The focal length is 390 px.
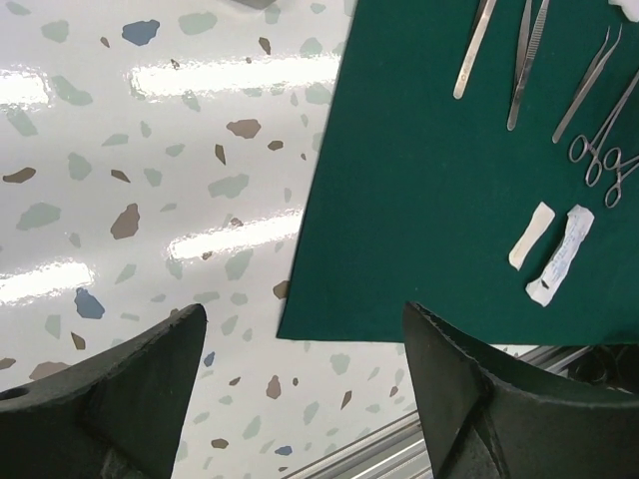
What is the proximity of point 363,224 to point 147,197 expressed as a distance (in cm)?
15.0

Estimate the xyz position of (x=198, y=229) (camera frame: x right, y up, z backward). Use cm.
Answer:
(-7.9, 0.8, -24.1)

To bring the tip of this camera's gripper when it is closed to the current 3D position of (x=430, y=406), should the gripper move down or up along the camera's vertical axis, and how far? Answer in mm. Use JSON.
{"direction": "down", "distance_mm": 23}

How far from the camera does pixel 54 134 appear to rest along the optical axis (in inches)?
7.71

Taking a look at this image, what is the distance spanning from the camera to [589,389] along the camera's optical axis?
0.070 meters

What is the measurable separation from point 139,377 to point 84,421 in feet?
0.069

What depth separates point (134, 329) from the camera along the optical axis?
239 mm

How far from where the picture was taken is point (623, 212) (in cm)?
45.7

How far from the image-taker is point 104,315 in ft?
0.752

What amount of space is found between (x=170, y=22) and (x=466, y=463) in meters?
0.235

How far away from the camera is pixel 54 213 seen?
20.5 centimetres

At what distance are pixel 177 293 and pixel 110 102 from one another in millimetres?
116

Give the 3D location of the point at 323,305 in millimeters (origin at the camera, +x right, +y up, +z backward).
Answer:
(-2, -48, -297)

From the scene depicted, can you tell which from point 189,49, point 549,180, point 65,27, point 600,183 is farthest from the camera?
point 600,183

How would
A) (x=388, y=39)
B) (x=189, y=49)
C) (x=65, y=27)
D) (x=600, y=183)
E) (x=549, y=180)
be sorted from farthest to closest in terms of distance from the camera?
1. (x=600, y=183)
2. (x=549, y=180)
3. (x=388, y=39)
4. (x=189, y=49)
5. (x=65, y=27)

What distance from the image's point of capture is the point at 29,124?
0.625 ft

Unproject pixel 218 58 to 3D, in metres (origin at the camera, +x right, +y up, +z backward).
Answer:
(-0.062, 0.105, -0.221)

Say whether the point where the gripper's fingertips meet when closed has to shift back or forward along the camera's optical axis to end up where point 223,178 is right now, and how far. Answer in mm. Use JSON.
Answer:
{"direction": "forward", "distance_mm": 91}

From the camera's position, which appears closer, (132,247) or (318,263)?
(132,247)

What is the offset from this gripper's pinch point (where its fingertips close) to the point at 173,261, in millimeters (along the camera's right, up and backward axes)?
(-86, 13, -91)

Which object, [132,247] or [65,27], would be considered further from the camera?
[132,247]

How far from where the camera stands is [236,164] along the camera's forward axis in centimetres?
24.1

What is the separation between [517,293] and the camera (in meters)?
0.403

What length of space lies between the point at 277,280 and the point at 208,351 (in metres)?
0.067

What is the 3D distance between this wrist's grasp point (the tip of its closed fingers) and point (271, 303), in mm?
134

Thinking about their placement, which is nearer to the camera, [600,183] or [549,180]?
[549,180]

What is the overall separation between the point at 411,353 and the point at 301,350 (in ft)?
0.581
